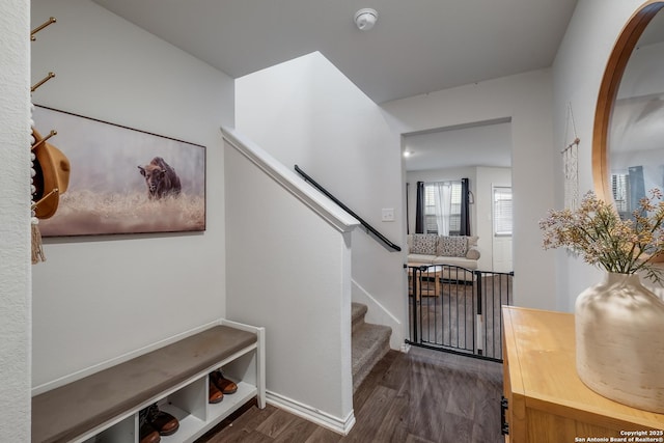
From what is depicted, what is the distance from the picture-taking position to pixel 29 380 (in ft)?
2.16

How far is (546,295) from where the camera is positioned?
2.14 m

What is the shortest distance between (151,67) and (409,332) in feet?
10.1

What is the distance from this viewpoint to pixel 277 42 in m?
1.79

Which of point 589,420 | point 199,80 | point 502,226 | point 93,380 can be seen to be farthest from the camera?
point 502,226

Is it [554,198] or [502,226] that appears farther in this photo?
[502,226]

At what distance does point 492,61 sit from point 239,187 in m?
2.06

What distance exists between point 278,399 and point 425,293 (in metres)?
3.27

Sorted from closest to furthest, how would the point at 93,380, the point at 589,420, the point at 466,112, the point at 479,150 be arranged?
the point at 589,420, the point at 93,380, the point at 466,112, the point at 479,150

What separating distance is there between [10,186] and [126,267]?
109cm

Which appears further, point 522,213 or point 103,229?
point 522,213

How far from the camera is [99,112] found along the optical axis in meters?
1.47

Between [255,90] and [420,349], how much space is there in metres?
3.49

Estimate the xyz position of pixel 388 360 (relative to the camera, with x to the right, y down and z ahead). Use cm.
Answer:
(50, 123, 247)

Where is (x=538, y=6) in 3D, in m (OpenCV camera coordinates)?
(1.11, -1.15, 1.49)

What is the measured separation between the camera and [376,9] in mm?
1517

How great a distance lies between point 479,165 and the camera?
622 centimetres

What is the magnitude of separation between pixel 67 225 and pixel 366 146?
232cm

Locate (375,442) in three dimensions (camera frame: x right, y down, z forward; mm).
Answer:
(241, 1236, 1560)

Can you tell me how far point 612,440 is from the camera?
605mm

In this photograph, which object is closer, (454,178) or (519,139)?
(519,139)

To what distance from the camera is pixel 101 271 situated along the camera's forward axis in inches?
57.8

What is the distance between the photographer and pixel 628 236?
626mm
